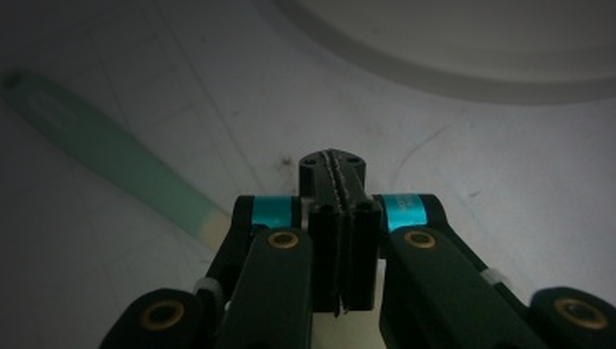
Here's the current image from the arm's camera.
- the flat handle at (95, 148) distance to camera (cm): 12.5
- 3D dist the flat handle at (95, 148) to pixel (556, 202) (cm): 15.1
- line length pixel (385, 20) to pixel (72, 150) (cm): 12.0
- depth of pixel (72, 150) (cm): 12.5
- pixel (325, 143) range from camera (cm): 12.1
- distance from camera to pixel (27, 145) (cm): 12.7
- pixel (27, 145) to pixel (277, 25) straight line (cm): 10.4
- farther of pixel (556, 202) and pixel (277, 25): pixel (277, 25)
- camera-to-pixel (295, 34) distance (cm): 13.9
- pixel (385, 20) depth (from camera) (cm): 12.5
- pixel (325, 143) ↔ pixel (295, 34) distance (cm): 4.9
